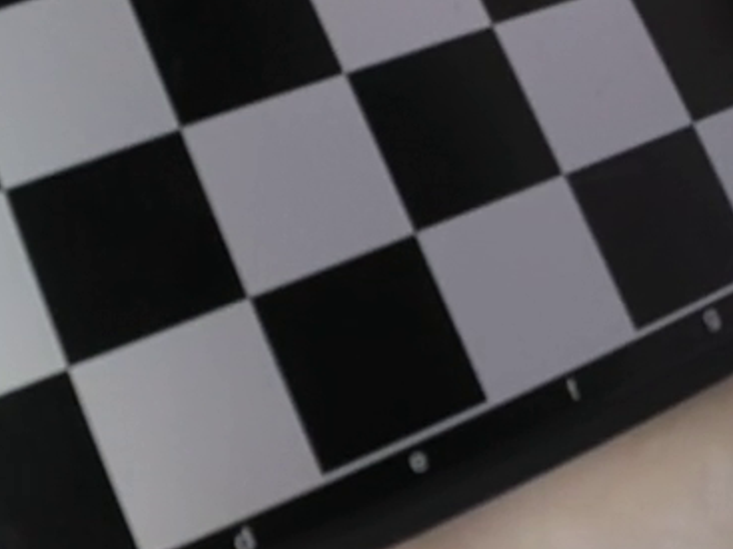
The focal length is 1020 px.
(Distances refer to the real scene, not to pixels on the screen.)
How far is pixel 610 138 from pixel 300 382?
7.5 centimetres

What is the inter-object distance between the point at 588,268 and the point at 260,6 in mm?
76

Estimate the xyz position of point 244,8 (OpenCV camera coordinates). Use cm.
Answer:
(-2.2, -4.8, 17.8)

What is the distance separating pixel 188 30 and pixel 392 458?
0.269ft

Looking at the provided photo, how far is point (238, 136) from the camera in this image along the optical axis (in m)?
0.17

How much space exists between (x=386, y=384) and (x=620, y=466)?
0.06 meters

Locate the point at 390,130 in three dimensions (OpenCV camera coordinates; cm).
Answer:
(0.4, -2.6, 18.0)

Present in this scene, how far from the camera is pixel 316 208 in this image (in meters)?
0.17

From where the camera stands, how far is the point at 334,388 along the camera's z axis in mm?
168

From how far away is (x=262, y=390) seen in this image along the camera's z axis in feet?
0.54

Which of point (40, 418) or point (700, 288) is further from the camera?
point (700, 288)

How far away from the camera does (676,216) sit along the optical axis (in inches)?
7.50

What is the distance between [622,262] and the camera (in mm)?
186

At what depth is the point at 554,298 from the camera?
18.1cm

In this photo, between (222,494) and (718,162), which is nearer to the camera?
(222,494)

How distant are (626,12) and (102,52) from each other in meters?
0.10

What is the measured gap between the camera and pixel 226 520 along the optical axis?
160mm

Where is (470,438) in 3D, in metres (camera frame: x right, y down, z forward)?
(0.018, 0.028, 0.172)

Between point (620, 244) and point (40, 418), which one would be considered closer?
point (40, 418)

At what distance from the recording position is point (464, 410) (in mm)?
173
